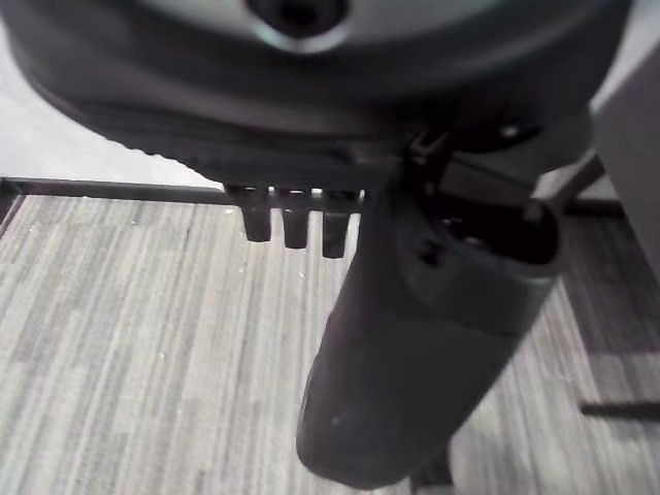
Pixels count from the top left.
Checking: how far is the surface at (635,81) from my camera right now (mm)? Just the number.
436
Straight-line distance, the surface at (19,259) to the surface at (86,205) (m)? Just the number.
0.178
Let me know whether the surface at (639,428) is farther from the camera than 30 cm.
yes
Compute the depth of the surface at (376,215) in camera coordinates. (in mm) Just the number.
76
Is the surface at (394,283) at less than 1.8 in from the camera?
no
